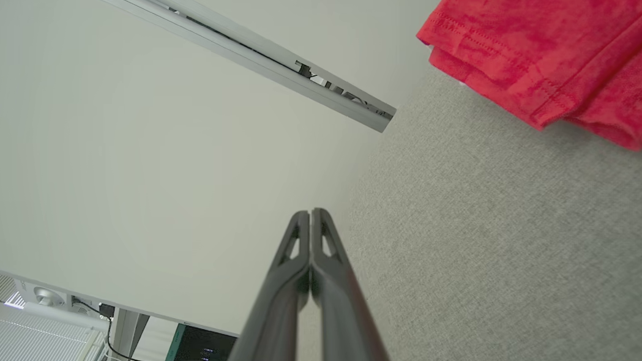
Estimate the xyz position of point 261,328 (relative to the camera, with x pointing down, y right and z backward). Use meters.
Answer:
(0.030, -0.012, -0.060)

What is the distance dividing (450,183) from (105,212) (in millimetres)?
958

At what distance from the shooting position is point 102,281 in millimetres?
985

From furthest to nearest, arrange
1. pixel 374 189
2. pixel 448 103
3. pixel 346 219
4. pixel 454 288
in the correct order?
1. pixel 346 219
2. pixel 374 189
3. pixel 448 103
4. pixel 454 288

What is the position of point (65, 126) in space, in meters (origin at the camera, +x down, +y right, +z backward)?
(-0.136, -0.646, -0.723)

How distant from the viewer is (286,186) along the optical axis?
0.826 metres

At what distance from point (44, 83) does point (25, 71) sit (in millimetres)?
47

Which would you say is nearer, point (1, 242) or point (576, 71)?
point (576, 71)

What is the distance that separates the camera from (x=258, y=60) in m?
0.672

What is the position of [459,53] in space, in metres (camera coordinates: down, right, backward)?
(-0.086, 0.093, -0.209)

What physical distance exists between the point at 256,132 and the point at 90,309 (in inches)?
54.35

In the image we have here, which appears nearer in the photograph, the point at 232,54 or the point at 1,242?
the point at 232,54

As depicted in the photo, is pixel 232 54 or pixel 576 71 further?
pixel 232 54

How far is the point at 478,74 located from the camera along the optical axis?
20.5cm

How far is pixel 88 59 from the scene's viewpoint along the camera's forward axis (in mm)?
649

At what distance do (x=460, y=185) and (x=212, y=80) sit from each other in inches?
24.29

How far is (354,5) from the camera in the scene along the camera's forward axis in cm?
62.1

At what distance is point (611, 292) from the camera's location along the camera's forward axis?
13.2 cm

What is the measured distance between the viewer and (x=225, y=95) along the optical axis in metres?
0.703

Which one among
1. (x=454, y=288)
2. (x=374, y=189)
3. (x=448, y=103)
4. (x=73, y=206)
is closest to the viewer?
(x=454, y=288)

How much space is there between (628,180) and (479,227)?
0.082m

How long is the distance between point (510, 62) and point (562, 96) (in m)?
0.040

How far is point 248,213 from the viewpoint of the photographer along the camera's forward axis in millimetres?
868
